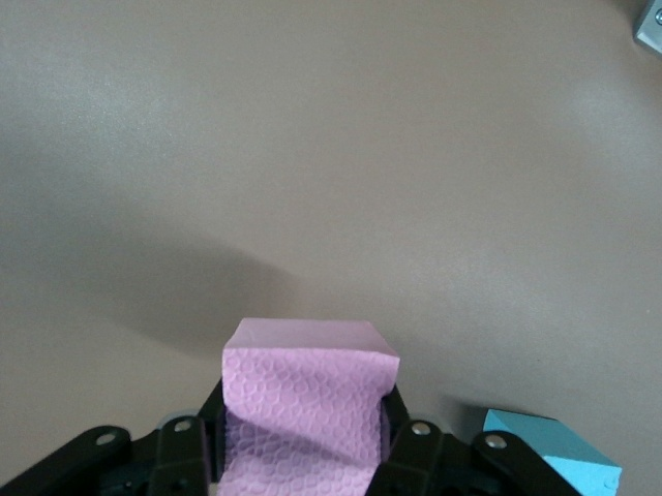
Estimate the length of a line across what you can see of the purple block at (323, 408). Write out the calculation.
Physical size ~ 4.8 cm
Edges: (226, 406), (378, 410)
Apparent size = sqrt((378 - 226)**2 + (410 - 406)**2) = 152 px
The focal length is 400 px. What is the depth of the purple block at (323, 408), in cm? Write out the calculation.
Distance from the camera = focal length * physical size / apparent size = 400 * 4.8 / 152 = 12.6 cm
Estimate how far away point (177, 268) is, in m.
0.267
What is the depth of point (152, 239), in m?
0.264
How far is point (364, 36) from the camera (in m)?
0.268
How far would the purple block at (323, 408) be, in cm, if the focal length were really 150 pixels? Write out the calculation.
Distance from the camera = focal length * physical size / apparent size = 150 * 4.8 / 152 = 4.7 cm
